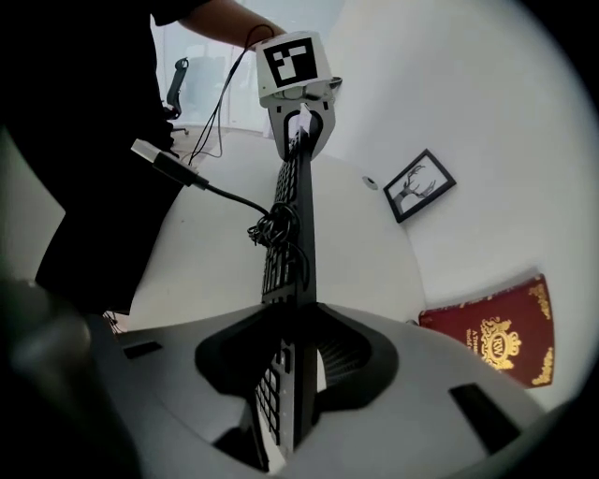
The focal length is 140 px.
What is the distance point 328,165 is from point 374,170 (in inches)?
11.01

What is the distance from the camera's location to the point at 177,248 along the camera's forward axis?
187mm

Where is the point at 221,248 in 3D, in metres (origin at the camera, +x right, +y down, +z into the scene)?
(-0.127, 0.017, 0.211)

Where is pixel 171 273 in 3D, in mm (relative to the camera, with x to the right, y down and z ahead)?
(-195, 55, 168)

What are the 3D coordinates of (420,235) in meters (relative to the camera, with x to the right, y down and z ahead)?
(0.348, -0.007, 0.336)

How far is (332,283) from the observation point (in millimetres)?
237

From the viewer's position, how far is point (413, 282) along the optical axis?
295mm

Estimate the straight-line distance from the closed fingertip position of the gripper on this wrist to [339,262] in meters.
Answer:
0.175

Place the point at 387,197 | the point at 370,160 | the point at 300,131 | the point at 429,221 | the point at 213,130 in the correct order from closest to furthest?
the point at 300,131, the point at 429,221, the point at 387,197, the point at 370,160, the point at 213,130

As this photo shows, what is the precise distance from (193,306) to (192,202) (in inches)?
7.46

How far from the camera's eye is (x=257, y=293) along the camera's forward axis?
7.71 inches

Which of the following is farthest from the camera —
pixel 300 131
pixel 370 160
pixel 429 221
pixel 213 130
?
pixel 213 130

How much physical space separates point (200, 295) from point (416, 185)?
1.880ft

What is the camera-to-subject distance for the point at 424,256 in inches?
12.41

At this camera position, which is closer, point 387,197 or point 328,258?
point 328,258

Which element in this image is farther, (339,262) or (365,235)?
(365,235)

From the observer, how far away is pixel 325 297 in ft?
0.725

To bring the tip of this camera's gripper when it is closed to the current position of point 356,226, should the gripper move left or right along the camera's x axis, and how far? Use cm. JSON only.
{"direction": "right", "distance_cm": 14.0}

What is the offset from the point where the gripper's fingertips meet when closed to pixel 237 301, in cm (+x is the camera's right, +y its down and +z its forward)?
(-8.2, 3.8, 7.5)

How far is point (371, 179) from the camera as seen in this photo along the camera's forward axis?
1.552 ft

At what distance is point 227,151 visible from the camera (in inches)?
12.97

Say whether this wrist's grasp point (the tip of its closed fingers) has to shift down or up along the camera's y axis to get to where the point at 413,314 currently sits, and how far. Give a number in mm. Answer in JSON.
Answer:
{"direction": "down", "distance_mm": 124}

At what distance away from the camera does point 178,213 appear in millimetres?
213

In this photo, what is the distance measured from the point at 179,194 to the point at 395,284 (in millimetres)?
502

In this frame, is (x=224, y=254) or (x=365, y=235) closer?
(x=224, y=254)

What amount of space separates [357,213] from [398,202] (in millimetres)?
188

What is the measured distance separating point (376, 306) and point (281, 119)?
14.37 inches
